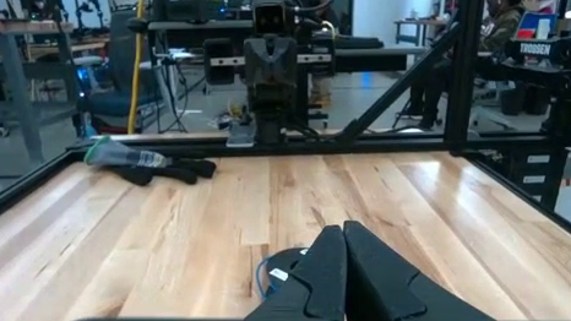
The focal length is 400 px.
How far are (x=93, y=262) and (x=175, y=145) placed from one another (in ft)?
1.169

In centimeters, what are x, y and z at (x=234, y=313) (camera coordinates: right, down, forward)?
(-4.7, 14.1, 36.4)

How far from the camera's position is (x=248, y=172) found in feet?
2.252

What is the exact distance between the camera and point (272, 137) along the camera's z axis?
0.765 m

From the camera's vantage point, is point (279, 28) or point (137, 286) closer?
point (137, 286)

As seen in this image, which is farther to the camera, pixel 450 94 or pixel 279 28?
pixel 450 94

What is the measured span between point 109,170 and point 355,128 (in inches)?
17.87

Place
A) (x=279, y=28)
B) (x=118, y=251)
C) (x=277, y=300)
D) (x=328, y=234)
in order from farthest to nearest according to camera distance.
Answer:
(x=279, y=28) > (x=118, y=251) > (x=328, y=234) > (x=277, y=300)

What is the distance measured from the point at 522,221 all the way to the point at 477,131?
1.148ft

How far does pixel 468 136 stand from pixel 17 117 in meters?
2.881

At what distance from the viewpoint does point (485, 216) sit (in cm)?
52.0

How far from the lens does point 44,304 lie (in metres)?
0.383

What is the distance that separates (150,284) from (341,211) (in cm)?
26.0

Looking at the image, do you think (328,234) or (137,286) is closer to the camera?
(328,234)

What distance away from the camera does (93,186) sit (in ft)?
2.083

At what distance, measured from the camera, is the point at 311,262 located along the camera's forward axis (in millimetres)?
78

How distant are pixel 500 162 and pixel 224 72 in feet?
1.909

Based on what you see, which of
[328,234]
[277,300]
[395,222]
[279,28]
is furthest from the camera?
[279,28]

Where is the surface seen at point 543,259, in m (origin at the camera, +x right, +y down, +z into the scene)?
(0.290, 0.111, 0.425)

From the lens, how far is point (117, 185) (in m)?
0.640

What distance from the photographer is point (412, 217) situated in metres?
0.522

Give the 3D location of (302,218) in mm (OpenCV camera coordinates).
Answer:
(23, 78, 526)

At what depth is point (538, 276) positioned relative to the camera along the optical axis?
39.8cm
